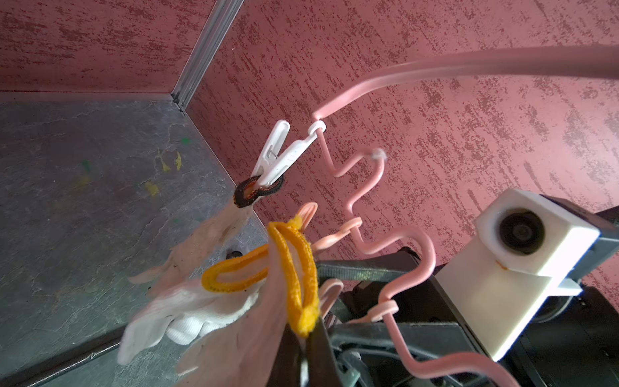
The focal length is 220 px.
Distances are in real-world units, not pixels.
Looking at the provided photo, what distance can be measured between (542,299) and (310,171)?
1.541 ft

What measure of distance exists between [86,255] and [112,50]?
0.355 m

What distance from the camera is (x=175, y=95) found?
61.8 cm

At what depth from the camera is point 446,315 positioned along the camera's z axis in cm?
13.1

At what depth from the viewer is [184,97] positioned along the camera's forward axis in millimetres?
623

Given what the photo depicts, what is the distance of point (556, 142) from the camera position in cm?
35.8

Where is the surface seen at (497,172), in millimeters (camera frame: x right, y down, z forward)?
(329, -34, 401)

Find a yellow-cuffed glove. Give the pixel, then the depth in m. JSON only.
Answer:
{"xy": [294, 270], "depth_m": 0.098}

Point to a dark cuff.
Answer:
(256, 194)

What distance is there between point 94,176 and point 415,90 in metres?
0.590

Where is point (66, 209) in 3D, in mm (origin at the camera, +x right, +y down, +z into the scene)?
(-378, 24, 337)

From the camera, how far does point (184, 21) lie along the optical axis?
46.7cm

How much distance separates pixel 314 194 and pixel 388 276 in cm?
43.9

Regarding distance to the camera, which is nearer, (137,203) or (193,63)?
(137,203)

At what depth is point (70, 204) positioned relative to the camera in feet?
1.125

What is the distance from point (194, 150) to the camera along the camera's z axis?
0.562 metres

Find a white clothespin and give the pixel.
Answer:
(277, 156)

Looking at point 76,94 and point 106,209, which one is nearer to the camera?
point 106,209

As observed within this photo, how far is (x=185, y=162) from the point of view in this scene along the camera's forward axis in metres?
0.528

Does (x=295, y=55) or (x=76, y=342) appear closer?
(x=76, y=342)
